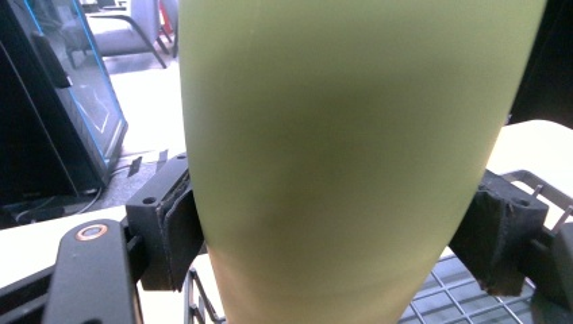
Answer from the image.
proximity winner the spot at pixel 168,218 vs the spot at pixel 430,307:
The spot at pixel 168,218
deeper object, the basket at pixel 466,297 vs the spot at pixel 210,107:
The basket at pixel 466,297
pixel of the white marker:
White marker not found
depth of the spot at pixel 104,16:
255.2 centimeters
